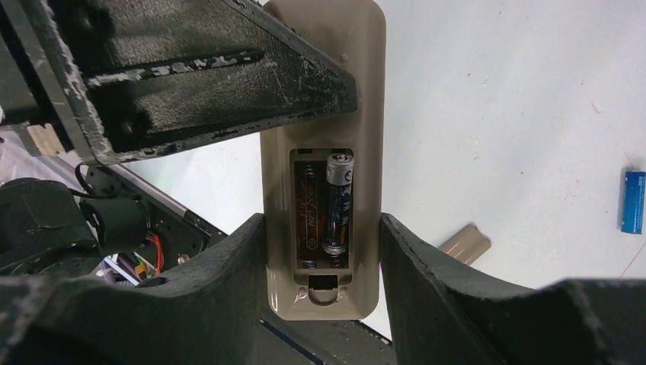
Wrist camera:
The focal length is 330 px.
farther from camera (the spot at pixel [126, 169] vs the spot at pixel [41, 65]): spot at pixel [126, 169]
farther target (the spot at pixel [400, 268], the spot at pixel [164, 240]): spot at pixel [164, 240]
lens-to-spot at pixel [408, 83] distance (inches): 10.9
